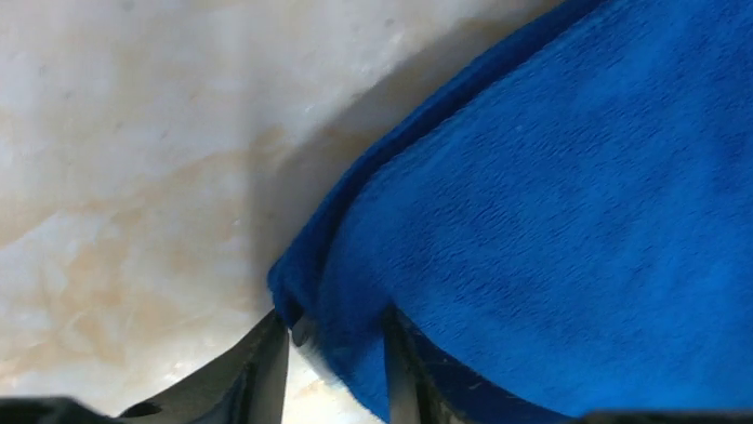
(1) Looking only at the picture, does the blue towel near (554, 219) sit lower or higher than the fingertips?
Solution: higher
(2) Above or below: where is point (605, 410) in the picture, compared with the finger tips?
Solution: below
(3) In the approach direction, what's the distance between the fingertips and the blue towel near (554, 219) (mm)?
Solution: 24 mm
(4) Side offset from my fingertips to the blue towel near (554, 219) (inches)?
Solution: 2.8 in right
